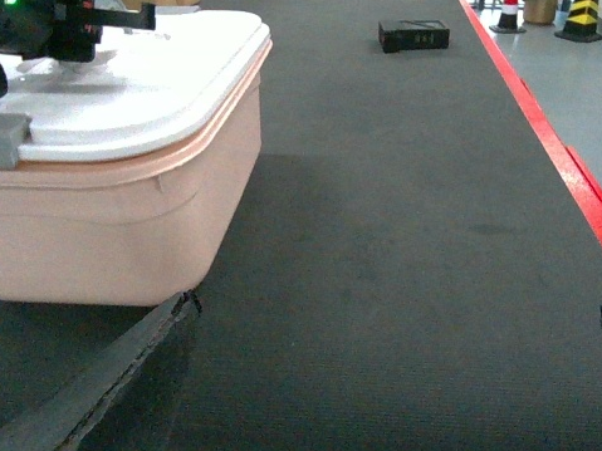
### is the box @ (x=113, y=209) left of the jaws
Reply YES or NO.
YES.

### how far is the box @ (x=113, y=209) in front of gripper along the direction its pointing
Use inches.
About 7.5 in.

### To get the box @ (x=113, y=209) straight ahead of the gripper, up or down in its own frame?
Down.

